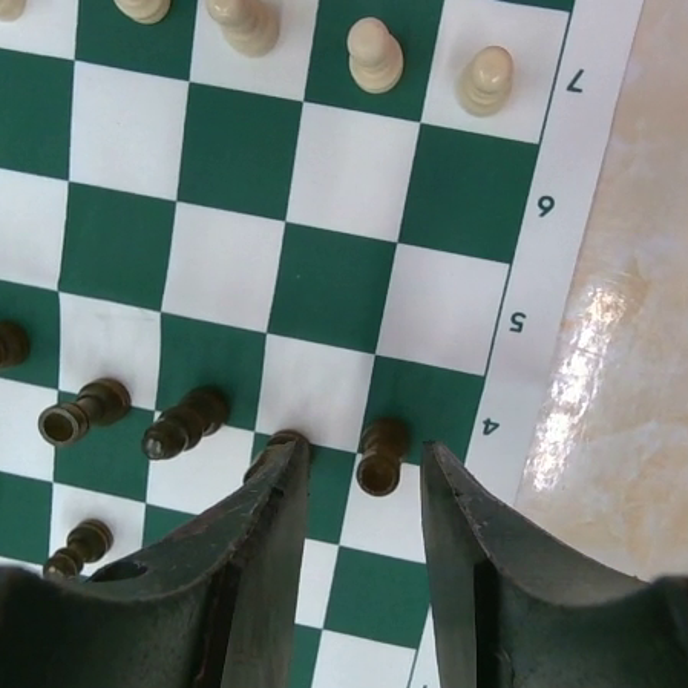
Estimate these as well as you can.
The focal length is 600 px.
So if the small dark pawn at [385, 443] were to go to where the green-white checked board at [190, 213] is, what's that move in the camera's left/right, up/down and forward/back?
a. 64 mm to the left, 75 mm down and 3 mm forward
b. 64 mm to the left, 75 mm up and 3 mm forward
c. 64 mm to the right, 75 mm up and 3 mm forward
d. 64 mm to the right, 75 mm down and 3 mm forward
b.
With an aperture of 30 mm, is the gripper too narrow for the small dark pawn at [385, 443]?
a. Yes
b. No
b.
